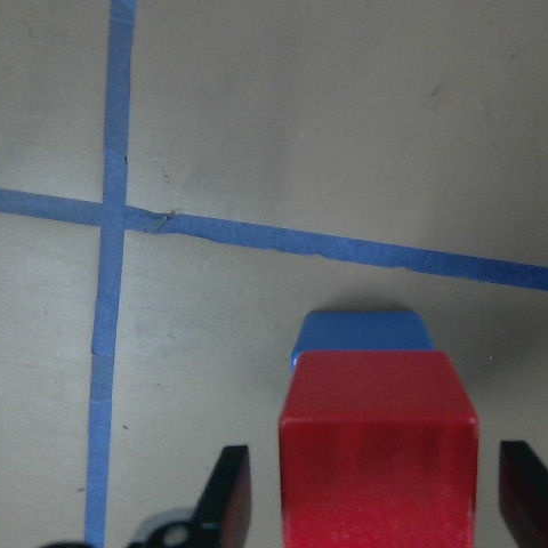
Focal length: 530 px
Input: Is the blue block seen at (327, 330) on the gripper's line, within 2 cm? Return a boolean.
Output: false
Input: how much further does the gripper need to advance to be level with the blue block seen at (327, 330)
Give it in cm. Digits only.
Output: 4.6
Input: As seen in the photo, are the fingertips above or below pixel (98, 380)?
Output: below
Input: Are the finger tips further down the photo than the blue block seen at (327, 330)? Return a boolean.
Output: true
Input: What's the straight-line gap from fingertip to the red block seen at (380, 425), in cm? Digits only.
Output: 3.7
